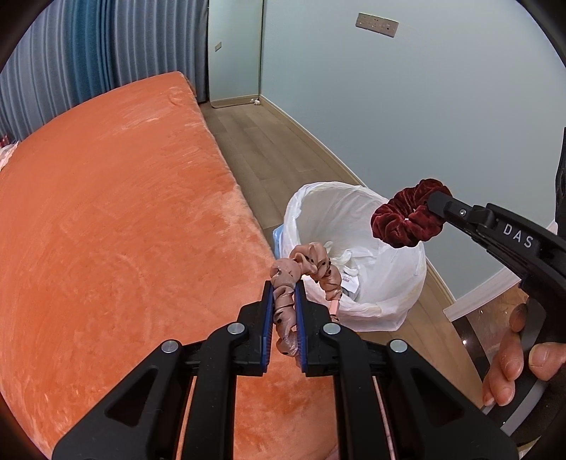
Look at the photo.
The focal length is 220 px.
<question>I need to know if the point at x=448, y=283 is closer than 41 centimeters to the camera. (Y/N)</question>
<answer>N</answer>
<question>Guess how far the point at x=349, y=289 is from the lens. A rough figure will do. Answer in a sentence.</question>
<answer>Seen from the camera, the point at x=349, y=289 lies at a depth of 44 centimeters.</answer>
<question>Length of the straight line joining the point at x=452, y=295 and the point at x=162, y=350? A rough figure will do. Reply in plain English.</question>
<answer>Straight-line distance, the point at x=452, y=295 to the point at x=162, y=350: 114 centimeters.</answer>
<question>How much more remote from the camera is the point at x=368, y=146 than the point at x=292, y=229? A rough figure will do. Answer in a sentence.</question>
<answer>The point at x=368, y=146 is farther from the camera than the point at x=292, y=229 by 71 centimeters.</answer>
